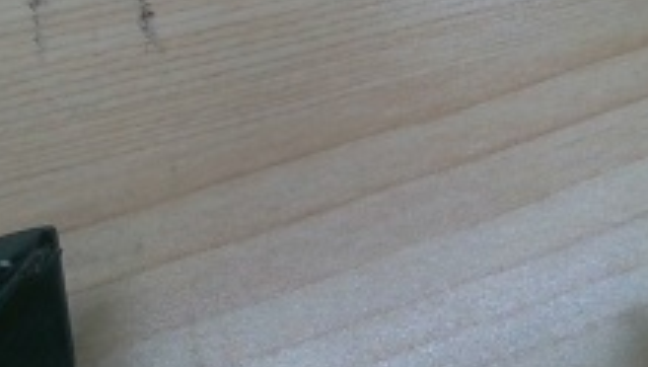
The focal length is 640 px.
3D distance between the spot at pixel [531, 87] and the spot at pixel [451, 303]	4.9 centimeters
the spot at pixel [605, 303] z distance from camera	11.1 centimeters
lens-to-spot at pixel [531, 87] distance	13.1 centimeters
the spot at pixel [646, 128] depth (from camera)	12.7 centimeters
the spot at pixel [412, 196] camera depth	11.9 centimeters
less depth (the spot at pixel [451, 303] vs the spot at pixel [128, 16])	the spot at pixel [451, 303]
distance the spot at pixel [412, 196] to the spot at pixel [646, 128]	5.0 centimeters
